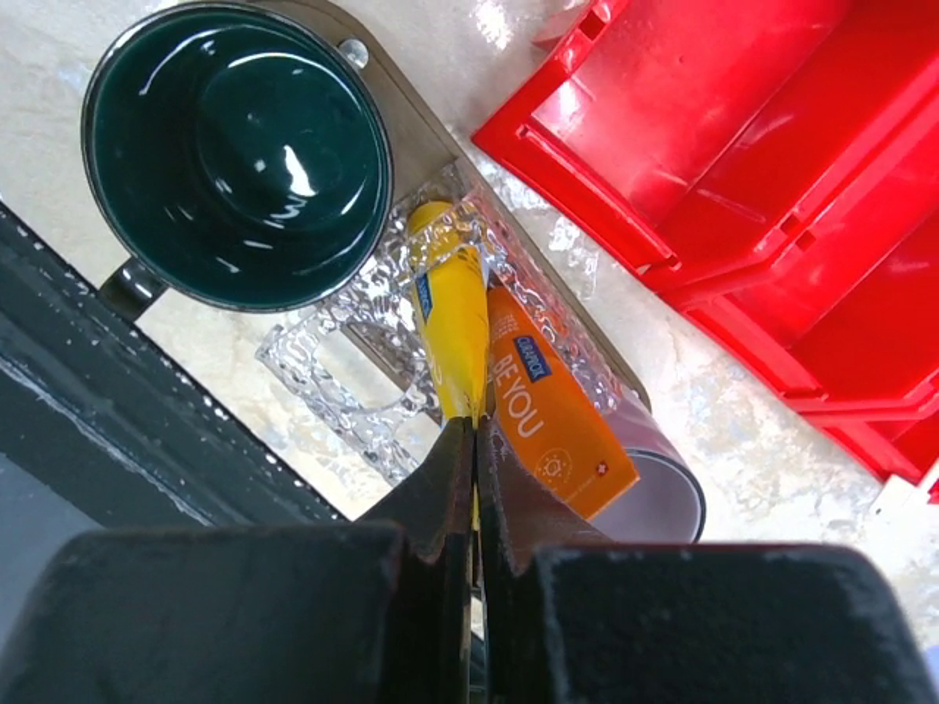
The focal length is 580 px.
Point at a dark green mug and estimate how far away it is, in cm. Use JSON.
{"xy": [236, 150], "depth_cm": 23.9}
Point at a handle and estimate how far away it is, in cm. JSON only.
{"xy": [132, 289], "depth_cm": 19.5}
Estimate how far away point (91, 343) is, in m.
0.299
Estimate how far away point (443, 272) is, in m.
0.186
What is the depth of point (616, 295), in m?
0.322
